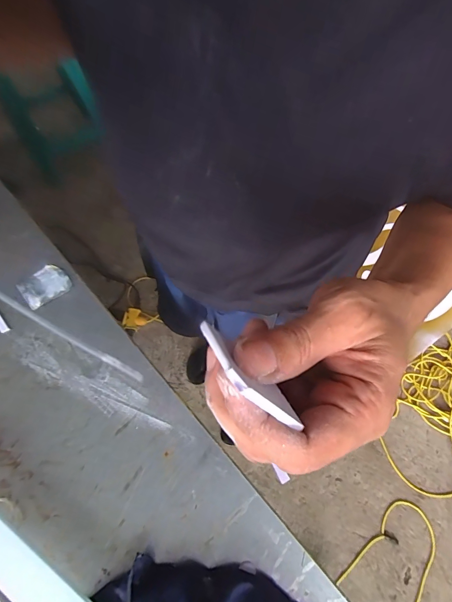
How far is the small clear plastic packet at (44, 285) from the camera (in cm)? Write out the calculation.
Endpoints: (24, 301), (65, 272)
Actual size ~ 8.2 cm
Size in pixels = sqrt((65 - 24)**2 + (301 - 272)**2) = 50 px
Focal length ~ 340 px
Distance from the camera = focal length * actual size / size in pixels = 340 * 8.2 / 50 = 55.8 cm
